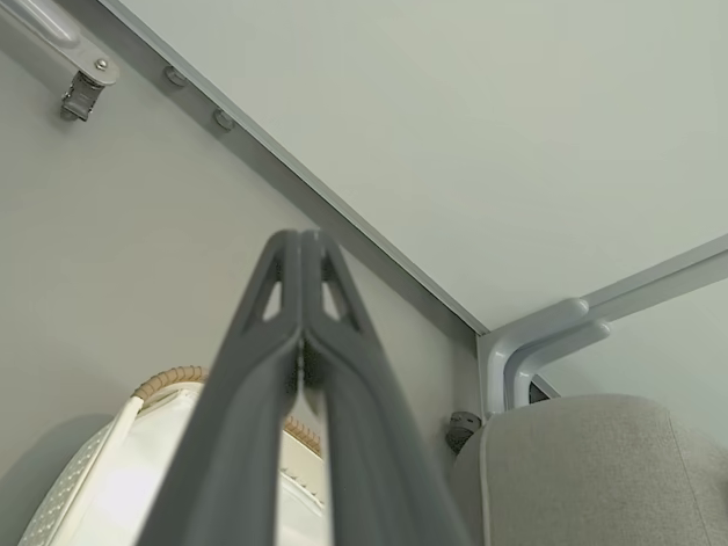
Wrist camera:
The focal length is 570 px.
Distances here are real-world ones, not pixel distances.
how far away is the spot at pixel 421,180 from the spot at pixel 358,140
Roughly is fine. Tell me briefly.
Just about 4 inches.
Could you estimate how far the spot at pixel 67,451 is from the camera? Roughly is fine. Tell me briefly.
Maybe 19 inches.
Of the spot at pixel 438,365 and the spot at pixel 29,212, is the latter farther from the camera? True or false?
false
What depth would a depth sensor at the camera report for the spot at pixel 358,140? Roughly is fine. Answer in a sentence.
The camera is 31 inches from the spot at pixel 358,140.
